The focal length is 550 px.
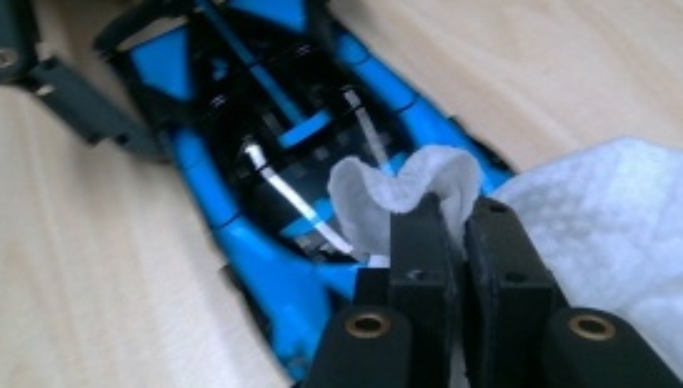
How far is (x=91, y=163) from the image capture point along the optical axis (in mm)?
190

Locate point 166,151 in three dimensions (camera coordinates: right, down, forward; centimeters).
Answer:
(-4.9, -1.2, 15.8)

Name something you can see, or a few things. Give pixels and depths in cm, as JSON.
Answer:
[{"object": "car", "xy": [261, 123], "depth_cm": 15.2}, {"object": "crumpled white wipe", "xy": [661, 224], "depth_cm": 10.0}]

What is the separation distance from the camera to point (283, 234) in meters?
0.13

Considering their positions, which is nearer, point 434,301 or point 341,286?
point 434,301

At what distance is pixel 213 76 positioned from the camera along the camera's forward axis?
0.16 meters

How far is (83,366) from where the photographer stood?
0.482ft

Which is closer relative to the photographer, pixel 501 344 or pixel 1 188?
pixel 501 344

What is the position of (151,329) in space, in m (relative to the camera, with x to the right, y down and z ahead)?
(-0.050, 0.036, 0.148)

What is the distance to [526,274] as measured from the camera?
0.07 metres

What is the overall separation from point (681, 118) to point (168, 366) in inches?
5.96

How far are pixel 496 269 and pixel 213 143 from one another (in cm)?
9.8

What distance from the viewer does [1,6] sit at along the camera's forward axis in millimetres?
155

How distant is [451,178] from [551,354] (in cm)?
4.6

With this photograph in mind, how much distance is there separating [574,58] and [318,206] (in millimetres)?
93

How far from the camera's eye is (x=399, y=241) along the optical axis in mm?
84

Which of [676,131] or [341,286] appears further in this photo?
[676,131]

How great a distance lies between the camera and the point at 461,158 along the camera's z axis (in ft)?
0.34
